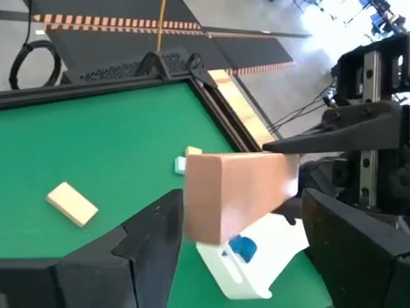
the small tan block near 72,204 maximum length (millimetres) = 61
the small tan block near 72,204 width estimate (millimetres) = 33
